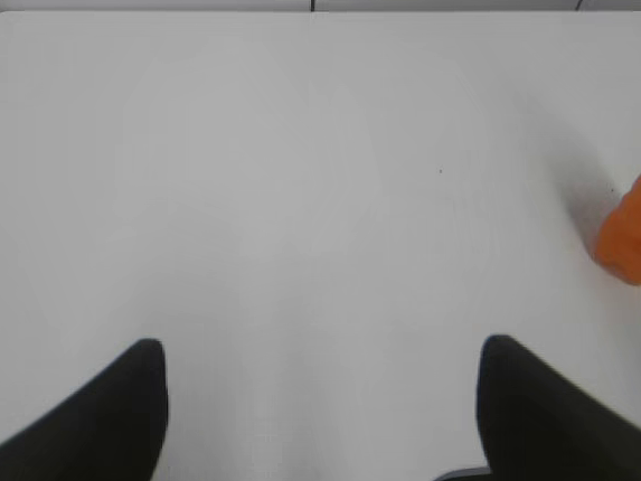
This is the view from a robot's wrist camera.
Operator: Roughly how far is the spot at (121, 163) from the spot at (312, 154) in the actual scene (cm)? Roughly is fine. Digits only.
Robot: 17
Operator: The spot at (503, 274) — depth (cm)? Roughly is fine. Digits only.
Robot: 43
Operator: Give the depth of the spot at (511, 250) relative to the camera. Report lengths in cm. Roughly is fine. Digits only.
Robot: 44
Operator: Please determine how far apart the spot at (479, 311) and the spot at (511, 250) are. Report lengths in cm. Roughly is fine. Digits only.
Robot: 7
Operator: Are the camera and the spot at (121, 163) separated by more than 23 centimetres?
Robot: yes
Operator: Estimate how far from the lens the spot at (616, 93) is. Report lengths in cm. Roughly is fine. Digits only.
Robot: 57
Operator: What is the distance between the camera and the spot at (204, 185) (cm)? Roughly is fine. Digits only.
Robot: 47
